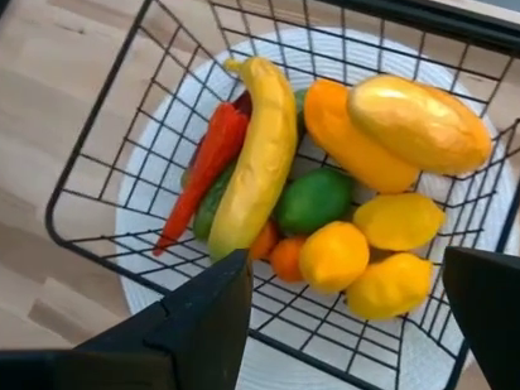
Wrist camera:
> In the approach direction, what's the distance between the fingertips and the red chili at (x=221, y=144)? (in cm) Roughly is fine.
~23 cm
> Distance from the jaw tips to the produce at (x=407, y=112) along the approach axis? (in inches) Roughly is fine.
~7 in
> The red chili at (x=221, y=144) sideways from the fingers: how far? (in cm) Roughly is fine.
left by 9 cm
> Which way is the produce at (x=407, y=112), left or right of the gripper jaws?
right
